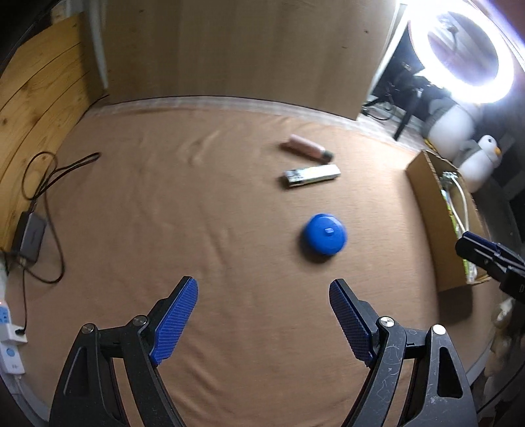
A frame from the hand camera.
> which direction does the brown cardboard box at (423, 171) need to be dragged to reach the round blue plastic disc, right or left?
left
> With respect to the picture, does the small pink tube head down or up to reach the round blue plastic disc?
down
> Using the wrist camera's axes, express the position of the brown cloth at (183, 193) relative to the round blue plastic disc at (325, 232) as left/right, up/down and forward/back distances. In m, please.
0.17 left, 0.05 up, 0.01 forward
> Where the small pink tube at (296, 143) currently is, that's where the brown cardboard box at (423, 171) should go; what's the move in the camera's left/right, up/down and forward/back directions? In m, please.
0.25 left, 0.02 up, 0.00 back
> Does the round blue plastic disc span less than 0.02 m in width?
no
